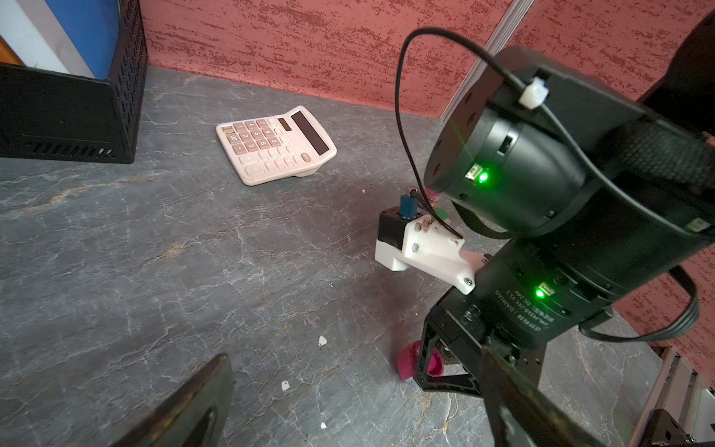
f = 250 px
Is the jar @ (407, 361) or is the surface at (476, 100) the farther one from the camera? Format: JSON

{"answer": "jar @ (407, 361)"}

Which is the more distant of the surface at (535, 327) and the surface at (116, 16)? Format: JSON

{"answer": "surface at (116, 16)"}

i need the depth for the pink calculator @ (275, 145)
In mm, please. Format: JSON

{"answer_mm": 371}

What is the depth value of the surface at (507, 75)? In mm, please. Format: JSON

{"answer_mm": 107}

